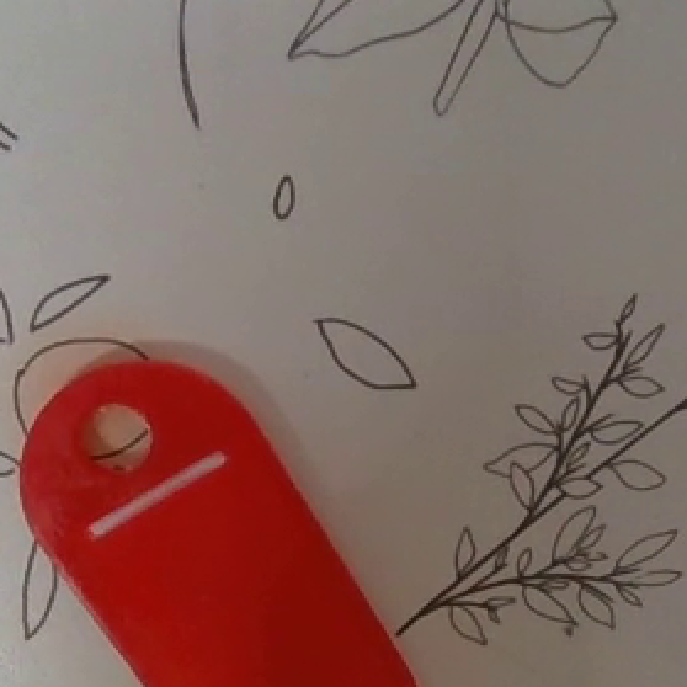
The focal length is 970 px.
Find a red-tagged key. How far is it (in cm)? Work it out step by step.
Location: (195, 555)
Opposite edges: (129, 661), (315, 523)
Size in pixels = sqrt((315 - 129)**2 + (661 - 523)**2) = 232 px
Real size ~ 2.2 cm
Depth = focal length * real size / size in pixels = 970 * 2.2 / 232 = 9.2 cm
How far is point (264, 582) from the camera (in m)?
0.087
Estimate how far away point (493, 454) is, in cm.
8.8
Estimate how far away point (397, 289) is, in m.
0.083
